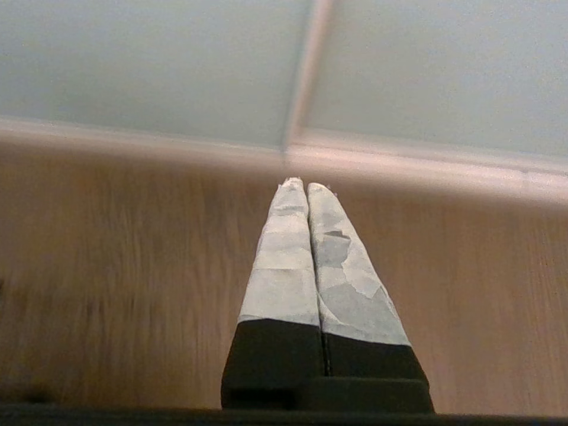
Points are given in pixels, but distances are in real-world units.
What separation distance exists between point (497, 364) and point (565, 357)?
13.3 cm

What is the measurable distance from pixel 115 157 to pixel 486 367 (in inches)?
31.46

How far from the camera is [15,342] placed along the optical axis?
0.635 m

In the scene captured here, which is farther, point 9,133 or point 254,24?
point 9,133

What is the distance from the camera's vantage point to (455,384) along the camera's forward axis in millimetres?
682

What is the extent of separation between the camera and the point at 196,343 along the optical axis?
2.173 ft

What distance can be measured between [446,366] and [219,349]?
1.337 ft

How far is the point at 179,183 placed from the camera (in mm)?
743

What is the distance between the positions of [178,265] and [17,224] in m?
0.316

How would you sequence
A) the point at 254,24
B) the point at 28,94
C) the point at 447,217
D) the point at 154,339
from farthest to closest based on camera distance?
the point at 447,217 → the point at 154,339 → the point at 28,94 → the point at 254,24

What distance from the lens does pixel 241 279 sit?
699 mm

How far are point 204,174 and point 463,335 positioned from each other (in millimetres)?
573

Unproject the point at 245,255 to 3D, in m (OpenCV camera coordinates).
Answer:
(-0.073, 0.079, 0.711)

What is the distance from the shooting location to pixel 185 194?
73.6 cm

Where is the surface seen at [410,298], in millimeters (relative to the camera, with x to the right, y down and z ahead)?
(234, 159, 714)

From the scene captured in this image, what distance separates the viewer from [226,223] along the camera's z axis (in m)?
0.727

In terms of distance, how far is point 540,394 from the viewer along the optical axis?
27.25 inches

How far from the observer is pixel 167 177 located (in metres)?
0.741

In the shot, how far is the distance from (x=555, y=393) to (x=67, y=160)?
101.0 centimetres

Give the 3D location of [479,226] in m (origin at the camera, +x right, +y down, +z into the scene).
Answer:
(0.387, 0.026, 0.765)

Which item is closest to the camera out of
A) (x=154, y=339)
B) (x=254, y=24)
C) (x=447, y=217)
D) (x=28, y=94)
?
(x=254, y=24)

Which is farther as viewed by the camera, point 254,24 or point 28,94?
point 28,94

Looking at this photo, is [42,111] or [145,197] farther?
[145,197]
